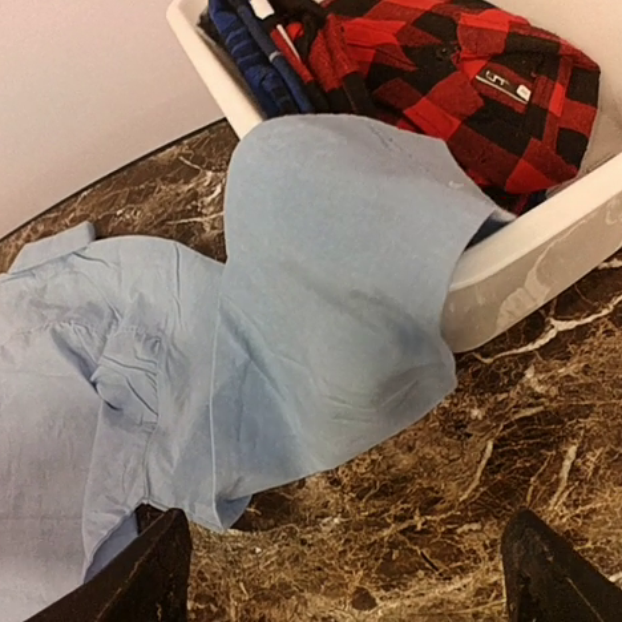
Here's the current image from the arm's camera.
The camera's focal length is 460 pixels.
Q: Would the NumPy slice img[:, img.shape[1] // 2:] include the part of the red-black checked shirt at column 464, row 64?
A: yes
Q: Measured horizontally, which side edge of the photo is a shorter distance from the red-black checked shirt at column 464, row 64: left or right?
A: right
